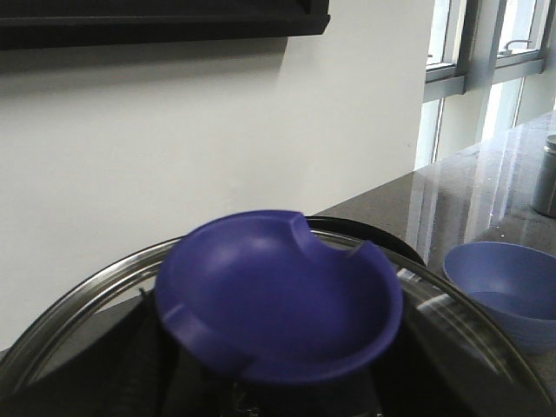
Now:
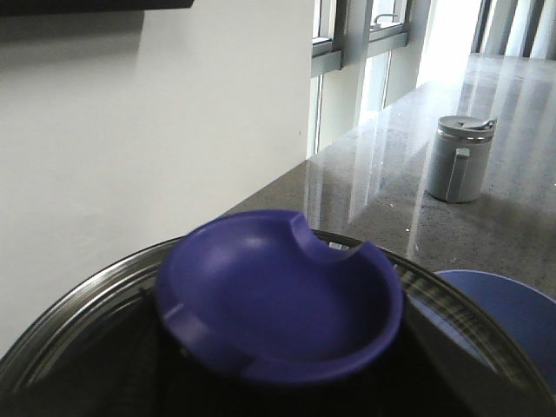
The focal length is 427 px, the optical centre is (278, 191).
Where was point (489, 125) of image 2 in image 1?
out of view
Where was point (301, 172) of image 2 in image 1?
[407, 181]
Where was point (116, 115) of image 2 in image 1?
[261, 114]
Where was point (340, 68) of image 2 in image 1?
[462, 92]
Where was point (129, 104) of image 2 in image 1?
[270, 107]
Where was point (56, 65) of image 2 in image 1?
[227, 76]
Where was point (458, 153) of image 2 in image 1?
out of view
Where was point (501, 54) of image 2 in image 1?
out of view
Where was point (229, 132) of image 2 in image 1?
[344, 136]
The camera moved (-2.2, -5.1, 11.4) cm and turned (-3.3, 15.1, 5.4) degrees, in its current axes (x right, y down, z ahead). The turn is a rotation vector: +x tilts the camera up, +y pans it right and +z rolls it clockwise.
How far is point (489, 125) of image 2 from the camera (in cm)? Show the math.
In image 1: out of view, so can't triangulate
Depth ≈ 65.7 cm
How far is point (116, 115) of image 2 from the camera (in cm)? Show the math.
In image 1: (261, 114)
Lens distortion: small
With the camera's turn undone = (261, 114) rotated by (3.3, -15.1, -5.4) degrees = (134, 91)
Parallax in y = 91 − 115 = -24 px
Pixels from centre = 91 − 191 = -100 px
Depth = (focal length × move down − pixels from centre × move ahead) ÷ parallax = (427 × (-5.1) − (-100) × 11.4) ÷ (-24) = (-2177.7 − (-1140)) ÷ (-24) = -1037.7 ÷ (-24) = 43.2 cm
